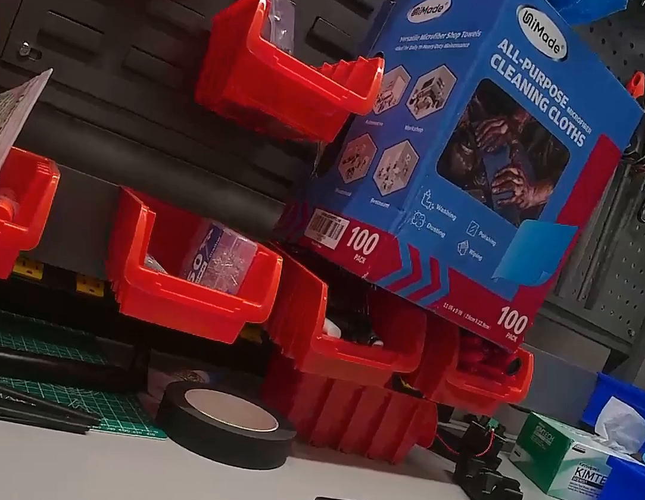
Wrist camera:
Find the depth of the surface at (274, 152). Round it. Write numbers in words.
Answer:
Twenty-three inches.
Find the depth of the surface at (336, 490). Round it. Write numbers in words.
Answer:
Seventeen inches.
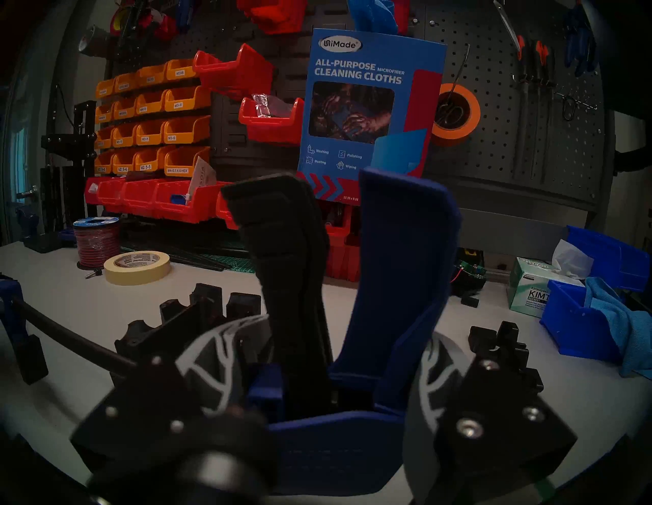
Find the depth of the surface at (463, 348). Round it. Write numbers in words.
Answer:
Twelve inches.
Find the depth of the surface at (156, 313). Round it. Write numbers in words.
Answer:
Twelve inches.
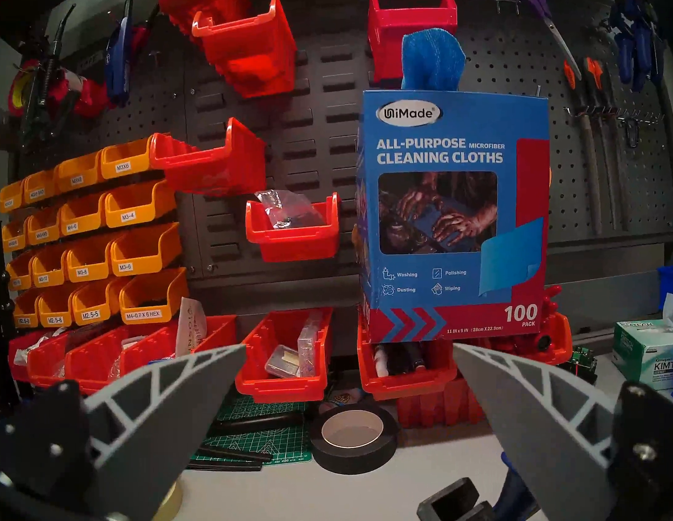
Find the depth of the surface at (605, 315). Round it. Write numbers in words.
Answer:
Seventeen inches.
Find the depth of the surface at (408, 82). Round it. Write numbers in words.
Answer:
Twelve inches.
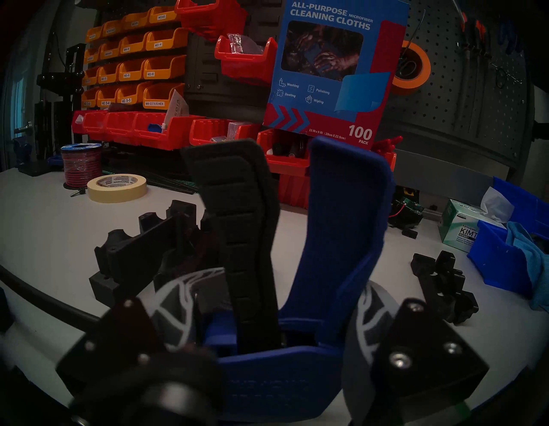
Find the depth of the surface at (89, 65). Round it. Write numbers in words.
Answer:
Twenty-two inches.
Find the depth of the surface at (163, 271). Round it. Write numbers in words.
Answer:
Six inches.
